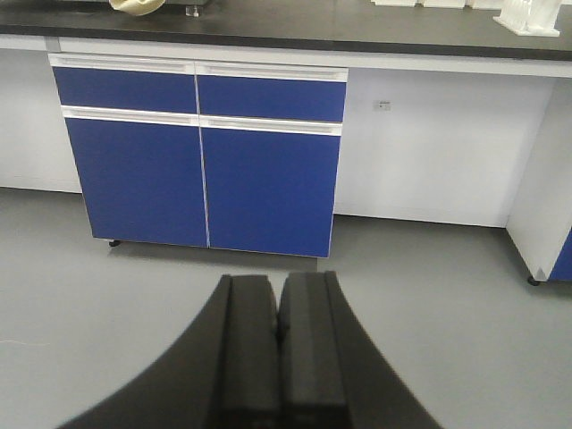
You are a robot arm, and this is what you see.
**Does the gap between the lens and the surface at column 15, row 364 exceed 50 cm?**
Yes.

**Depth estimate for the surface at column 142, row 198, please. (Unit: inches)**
Approx. 53.4 in.

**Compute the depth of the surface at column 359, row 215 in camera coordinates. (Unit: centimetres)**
Approx. 169.4 cm.

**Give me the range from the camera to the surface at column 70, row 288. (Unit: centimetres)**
Approx. 135.8 cm.

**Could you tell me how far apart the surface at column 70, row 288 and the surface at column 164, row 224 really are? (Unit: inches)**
Approx. 13.4 in.

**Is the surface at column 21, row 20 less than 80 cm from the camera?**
No.

